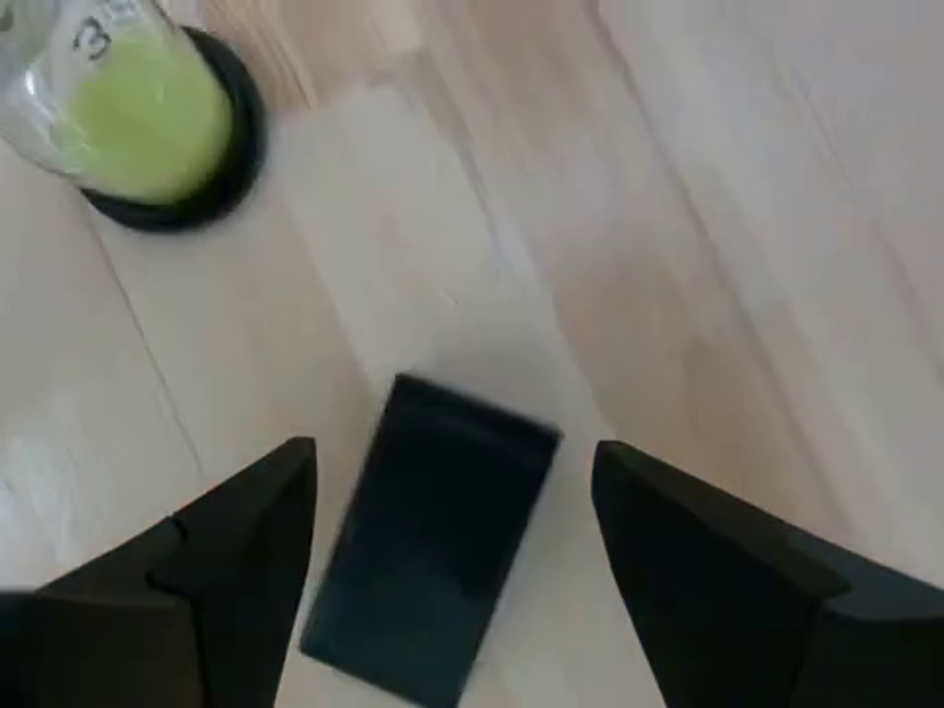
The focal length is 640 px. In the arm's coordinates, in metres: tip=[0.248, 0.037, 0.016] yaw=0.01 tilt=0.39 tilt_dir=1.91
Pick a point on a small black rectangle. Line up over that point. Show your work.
Small black rectangle: at (435, 531)
Where the gripper would land: (462, 448)
Offset right in the picture: about -0.005 m
Offset up in the picture: about -0.017 m
Picture right, in the arm's axes = (cos(yaw), sin(yaw)) = (cos(0.01), sin(0.01)) = (1.000, 0.010)
Picture up, in the arm's axes = (-sin(yaw), cos(yaw)) = (-0.010, 1.000)
Move = offset right * picture right + offset up * picture up = -0.005 * (1.000, 0.010) + (-0.017) * (-0.010, 1.000) = (-0.005, -0.017) m
New position = tip + move = (0.248, 0.037) + (-0.005, -0.017) = (0.243, 0.020) m
Length of the move = sqrt((-0.005)^2 + (-0.017)^2) = 0.018 m
Already lined up (within 0.02 m)? 0.018 < 0.02, so yes
